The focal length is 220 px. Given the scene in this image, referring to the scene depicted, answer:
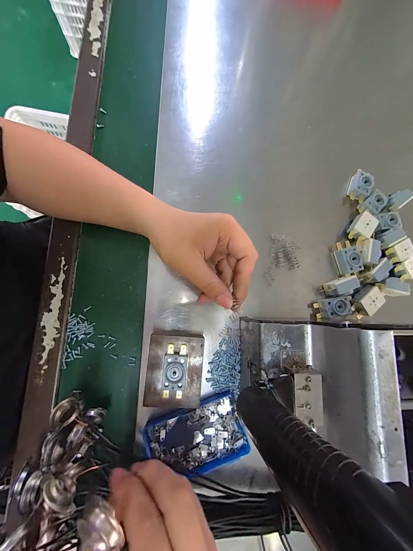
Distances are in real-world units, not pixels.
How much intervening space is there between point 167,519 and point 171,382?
0.110 m

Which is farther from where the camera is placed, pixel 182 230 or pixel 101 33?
pixel 101 33

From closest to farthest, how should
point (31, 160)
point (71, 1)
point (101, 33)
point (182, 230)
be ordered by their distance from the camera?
1. point (182, 230)
2. point (31, 160)
3. point (101, 33)
4. point (71, 1)

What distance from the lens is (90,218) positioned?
28.2 centimetres

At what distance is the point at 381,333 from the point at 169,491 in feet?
0.611

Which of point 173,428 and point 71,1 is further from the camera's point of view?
point 71,1

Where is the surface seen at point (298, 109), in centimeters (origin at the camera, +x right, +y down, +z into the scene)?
(39.7, -71.3, 92.8)

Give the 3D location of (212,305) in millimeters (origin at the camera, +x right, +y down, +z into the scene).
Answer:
(7, 40, 291)

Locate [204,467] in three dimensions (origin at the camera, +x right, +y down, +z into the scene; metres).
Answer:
(-0.002, 0.224, 0.251)

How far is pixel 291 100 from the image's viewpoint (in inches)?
35.66

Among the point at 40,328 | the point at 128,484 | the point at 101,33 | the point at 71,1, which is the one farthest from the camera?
the point at 71,1

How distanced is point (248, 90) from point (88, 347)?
3.466 feet

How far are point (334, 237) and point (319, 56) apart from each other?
0.895 metres

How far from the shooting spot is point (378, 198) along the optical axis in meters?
0.340

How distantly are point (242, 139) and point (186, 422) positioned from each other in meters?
1.233

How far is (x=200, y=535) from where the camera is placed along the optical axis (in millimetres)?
136

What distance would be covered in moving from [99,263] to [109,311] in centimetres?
7.0

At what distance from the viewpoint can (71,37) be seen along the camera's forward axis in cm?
118.1

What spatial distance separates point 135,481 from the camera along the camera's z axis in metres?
0.151

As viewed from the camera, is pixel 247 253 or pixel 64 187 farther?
pixel 64 187

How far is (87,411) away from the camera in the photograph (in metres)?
0.255

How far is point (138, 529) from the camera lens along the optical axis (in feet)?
0.421

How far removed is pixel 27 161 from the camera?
24.9 centimetres
